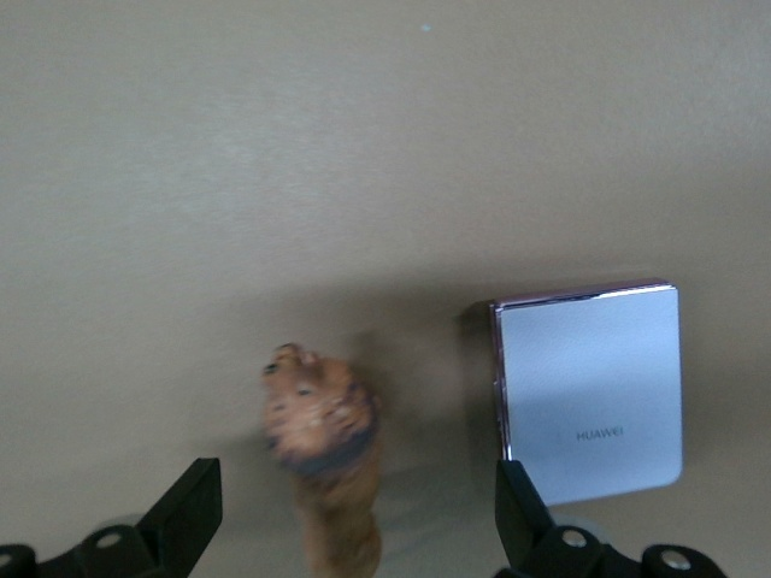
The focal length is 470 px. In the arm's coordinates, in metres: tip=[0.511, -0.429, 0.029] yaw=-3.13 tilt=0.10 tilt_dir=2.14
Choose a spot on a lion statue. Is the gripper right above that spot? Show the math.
Lion statue: pixel (323, 447)
Spot straight below the gripper: (359, 470)
Error right in the image: about -0.009 m
Error up in the image: about 0.025 m
Image right, in the arm's axes = (cos(yaw), sin(yaw)) = (cos(-3.13), sin(-3.13)) = (-1.000, -0.012)
Image up, in the arm's axes = (-sin(yaw), cos(yaw)) = (0.012, -1.000)
Move = error right * image right + error up * image up = -0.009 * (-1.000, -0.012) + 0.025 * (0.012, -1.000) = (0.009, -0.025) m
New position = tip + move = (0.511, -0.429) + (0.009, -0.025) = (0.520, -0.454) m
Length of the move = sqrt(0.009^2 + (-0.025)^2) = 0.027 m
Lined up (within 0.02 m)? 0.027 >= 0.02, so no
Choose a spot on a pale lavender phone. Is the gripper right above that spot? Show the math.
Pale lavender phone: pixel (590, 391)
Spot straight below the gripper: (359, 470)
Error right in the image: about 0.093 m
Error up in the image: about 0.017 m
Image right, in the arm's axes = (cos(yaw), sin(yaw)) = (cos(-3.13), sin(-3.13)) = (-1.000, -0.012)
Image up, in the arm's axes = (-sin(yaw), cos(yaw)) = (0.012, -1.000)
Move = error right * image right + error up * image up = 0.093 * (-1.000, -0.012) + 0.017 * (0.012, -1.000) = (-0.093, -0.018) m
New position = tip + move = (0.511, -0.429) + (-0.093, -0.018) = (0.418, -0.447) m
Length of the move = sqrt((-0.093)^2 + (-0.018)^2) = 0.095 m
Lined up (within 0.02 m)? 0.095 >= 0.02, so no
